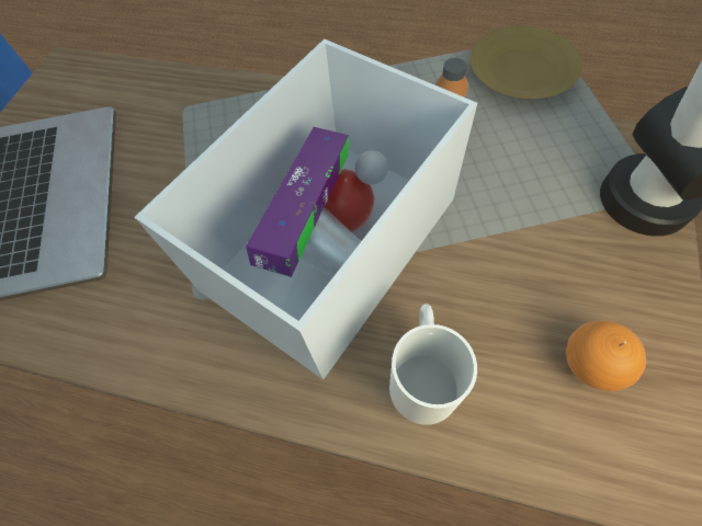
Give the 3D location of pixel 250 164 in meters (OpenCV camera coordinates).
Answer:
(-0.117, -0.114, 0.515)

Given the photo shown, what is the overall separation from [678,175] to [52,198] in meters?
0.798

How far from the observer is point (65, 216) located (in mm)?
620

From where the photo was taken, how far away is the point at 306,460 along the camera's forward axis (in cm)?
130.4

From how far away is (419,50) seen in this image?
2112 mm

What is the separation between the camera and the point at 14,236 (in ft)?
1.999

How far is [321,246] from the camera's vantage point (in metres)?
0.485

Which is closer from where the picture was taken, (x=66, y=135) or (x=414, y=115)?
(x=414, y=115)

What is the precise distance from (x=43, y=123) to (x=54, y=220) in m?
0.205

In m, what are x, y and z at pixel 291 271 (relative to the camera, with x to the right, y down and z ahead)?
(-0.058, 0.008, 0.430)

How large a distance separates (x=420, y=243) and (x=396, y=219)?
0.522ft

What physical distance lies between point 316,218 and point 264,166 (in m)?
0.121

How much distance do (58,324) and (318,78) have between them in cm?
44.7

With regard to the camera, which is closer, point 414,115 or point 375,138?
point 414,115

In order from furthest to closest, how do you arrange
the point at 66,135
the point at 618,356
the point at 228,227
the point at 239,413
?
1. the point at 66,135
2. the point at 228,227
3. the point at 239,413
4. the point at 618,356

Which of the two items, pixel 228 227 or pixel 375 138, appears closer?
pixel 228 227

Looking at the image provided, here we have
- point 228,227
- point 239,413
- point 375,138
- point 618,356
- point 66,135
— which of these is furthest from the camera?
point 66,135

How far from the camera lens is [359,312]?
0.489 meters

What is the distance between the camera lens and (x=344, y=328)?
47.0 centimetres

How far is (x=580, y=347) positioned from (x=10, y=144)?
84.9 cm

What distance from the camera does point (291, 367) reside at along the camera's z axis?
20.27 inches

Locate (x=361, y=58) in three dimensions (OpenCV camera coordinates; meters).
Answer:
(0.012, -0.232, 0.503)

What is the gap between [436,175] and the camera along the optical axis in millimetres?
469
